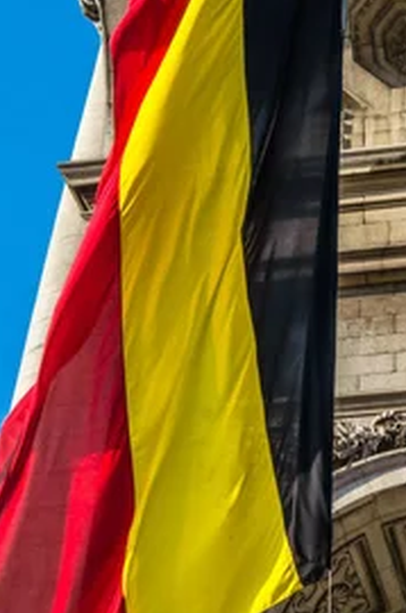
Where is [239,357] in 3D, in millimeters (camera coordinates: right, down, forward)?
(204, 288, 7040)

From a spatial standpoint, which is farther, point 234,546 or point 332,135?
point 332,135

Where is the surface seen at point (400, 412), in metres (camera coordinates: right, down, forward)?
(1.88, 1.00, 11.89)

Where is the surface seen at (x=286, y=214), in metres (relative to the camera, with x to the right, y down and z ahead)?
(0.50, -0.54, 7.47)

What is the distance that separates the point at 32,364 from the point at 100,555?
5903 mm

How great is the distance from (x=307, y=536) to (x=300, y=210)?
208cm

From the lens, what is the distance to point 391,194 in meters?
13.4

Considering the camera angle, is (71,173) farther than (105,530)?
Yes

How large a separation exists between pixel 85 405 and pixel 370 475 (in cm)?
491

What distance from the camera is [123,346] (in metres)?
7.32

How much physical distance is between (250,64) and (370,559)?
6.14 m

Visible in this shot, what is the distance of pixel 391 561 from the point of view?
12.5m

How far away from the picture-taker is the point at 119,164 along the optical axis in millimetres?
8020

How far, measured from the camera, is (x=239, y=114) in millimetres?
7752

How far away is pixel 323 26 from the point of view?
8130 mm

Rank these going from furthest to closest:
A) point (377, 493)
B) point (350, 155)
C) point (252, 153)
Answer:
1. point (350, 155)
2. point (377, 493)
3. point (252, 153)

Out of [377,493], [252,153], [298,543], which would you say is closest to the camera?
[298,543]

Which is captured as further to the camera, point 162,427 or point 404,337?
point 404,337

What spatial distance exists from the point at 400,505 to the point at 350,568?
103 centimetres

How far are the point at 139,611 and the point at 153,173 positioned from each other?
2717 millimetres

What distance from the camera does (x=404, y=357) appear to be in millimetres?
12497

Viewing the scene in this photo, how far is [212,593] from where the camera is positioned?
6312mm

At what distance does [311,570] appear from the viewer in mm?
6168
